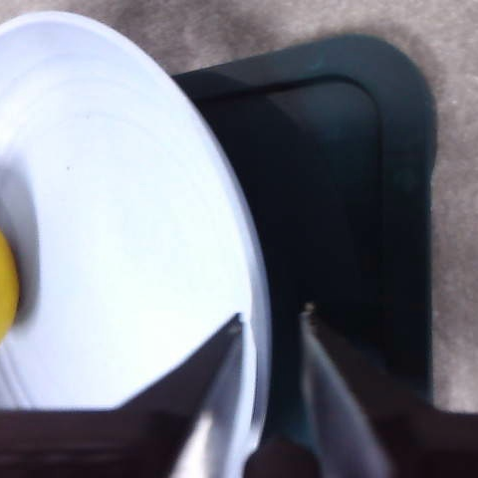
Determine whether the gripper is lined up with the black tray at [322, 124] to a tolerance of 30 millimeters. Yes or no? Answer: no
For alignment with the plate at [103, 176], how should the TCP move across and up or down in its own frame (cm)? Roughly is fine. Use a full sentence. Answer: The in-plane displacement from the gripper axis to the plate at [103, 176] amounts to 7 centimeters left and 3 centimeters up.
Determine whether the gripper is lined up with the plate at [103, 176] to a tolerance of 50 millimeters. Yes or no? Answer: no
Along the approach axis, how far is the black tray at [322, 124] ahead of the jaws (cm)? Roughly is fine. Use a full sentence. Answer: The forward distance from the fingertips along the tool axis to the black tray at [322, 124] is 3 centimeters.
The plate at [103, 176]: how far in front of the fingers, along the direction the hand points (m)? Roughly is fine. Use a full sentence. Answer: Along where the gripper points, the separation between its tips and the plate at [103, 176] is 0.07 meters.
